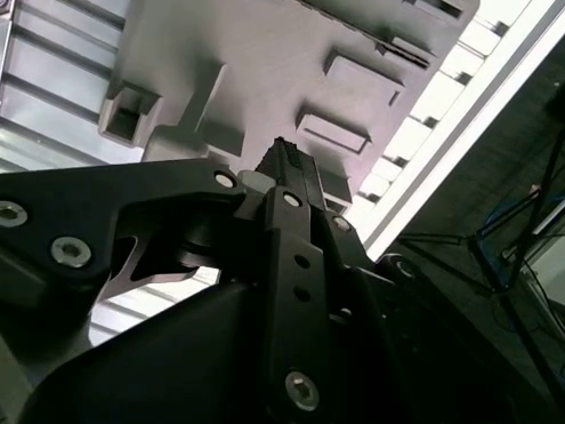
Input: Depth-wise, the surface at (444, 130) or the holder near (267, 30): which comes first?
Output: the holder near (267, 30)
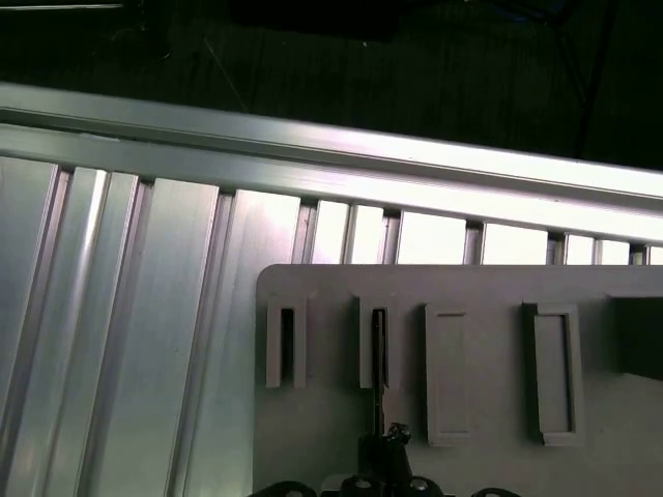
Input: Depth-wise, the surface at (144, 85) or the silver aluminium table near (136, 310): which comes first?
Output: the silver aluminium table near (136, 310)
